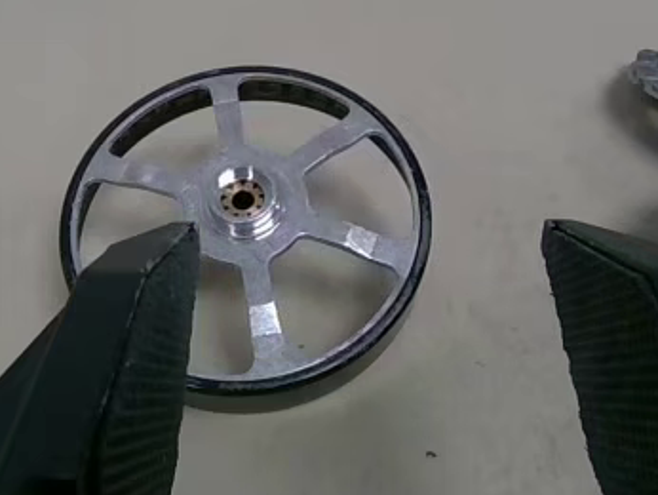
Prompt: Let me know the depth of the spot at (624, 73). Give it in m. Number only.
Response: 0.251

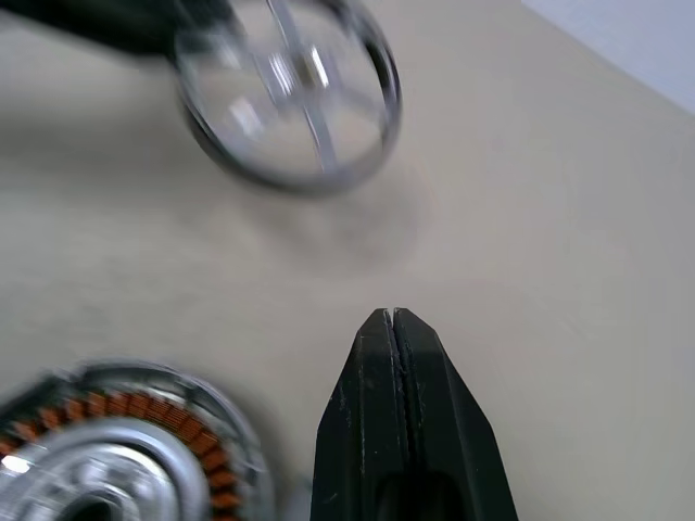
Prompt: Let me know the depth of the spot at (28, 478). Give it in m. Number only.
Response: 0.103

